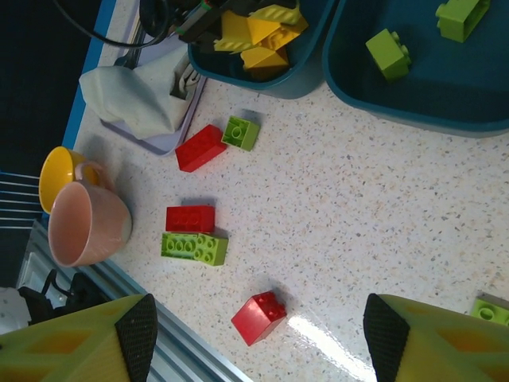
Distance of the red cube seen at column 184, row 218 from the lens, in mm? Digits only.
383
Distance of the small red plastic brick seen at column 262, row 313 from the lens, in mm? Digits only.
297
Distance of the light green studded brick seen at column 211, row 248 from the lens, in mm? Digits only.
352
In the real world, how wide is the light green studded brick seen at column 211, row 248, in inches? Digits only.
1.3
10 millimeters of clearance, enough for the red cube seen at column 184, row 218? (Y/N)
N
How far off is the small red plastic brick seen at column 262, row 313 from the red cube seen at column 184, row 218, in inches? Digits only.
6.0
